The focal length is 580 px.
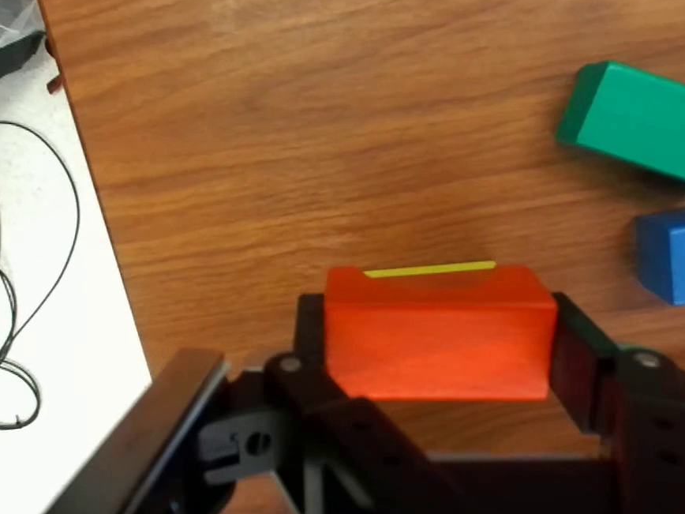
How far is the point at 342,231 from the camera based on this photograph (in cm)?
24.6

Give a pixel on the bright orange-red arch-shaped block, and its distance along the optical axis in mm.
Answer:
(441, 354), 155 mm

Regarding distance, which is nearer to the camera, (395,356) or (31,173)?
(395,356)

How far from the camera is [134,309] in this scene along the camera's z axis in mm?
263

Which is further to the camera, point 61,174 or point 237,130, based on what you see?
point 61,174

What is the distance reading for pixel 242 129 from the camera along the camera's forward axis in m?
0.240

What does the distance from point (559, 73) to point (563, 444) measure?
15.9cm

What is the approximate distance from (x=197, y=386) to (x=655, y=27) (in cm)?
21.1

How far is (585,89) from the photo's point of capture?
0.210 m

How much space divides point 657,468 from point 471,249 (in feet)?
0.537

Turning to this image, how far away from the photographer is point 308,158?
0.788 feet

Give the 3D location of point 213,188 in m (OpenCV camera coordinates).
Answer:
(-0.055, -0.029, 0.247)

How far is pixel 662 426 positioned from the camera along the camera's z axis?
9.4cm

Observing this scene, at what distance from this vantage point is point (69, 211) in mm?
1052

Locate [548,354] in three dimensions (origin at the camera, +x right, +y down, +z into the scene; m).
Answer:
(0.055, 0.026, 0.154)

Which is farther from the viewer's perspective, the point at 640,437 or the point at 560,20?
the point at 560,20

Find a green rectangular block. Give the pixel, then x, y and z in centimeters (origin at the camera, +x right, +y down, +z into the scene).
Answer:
(679, 132), at (11.4, -4.2, 19.8)

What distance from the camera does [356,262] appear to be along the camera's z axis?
0.249 m

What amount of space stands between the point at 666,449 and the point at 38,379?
1.252m
